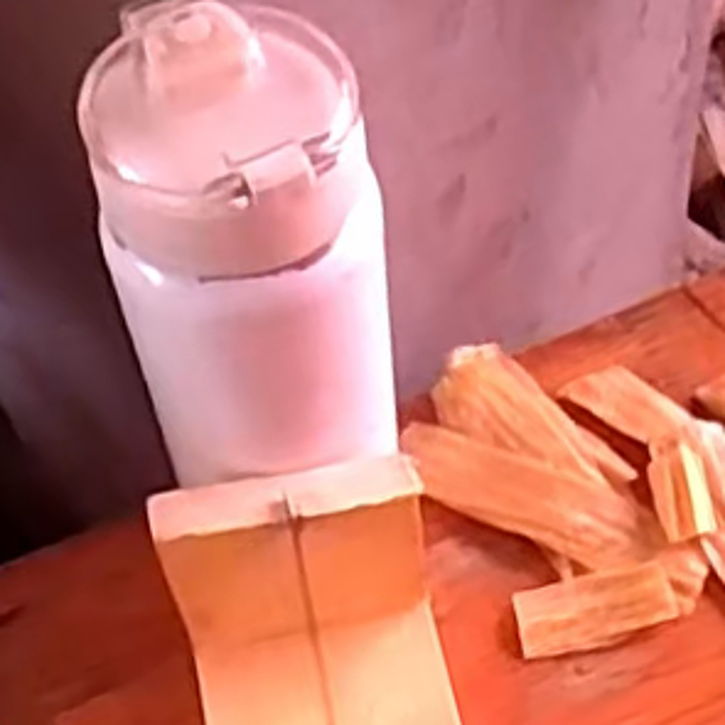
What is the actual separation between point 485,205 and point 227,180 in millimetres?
219

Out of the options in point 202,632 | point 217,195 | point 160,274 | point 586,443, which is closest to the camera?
point 217,195

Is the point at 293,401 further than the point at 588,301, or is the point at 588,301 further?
the point at 588,301

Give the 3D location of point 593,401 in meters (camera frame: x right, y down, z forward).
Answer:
(0.084, 0.014, 0.491)

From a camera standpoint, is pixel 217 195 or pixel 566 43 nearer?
pixel 217 195

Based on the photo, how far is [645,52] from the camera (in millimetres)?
560

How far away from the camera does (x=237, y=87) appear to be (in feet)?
1.124

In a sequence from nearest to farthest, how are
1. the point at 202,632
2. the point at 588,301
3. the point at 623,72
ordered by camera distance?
the point at 202,632
the point at 623,72
the point at 588,301

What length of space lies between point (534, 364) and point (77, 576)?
0.180 meters

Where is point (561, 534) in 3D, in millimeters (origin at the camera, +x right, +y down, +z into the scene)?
(68, 59, 461)

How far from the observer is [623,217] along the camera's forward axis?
63.1 centimetres

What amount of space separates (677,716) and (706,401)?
123mm

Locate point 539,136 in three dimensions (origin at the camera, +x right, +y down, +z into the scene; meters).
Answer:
(0.069, -0.088, 0.534)

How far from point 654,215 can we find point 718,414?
0.188 m

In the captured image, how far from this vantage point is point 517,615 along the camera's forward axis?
0.450 meters

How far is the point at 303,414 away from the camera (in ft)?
1.267

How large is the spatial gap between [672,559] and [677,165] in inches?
9.84

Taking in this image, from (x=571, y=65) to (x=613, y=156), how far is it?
0.257ft

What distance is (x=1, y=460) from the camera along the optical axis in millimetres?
825

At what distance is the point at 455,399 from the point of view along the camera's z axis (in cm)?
49.3

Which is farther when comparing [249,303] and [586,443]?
[586,443]

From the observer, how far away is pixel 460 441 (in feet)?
1.585

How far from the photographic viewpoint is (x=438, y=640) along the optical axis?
0.442 metres
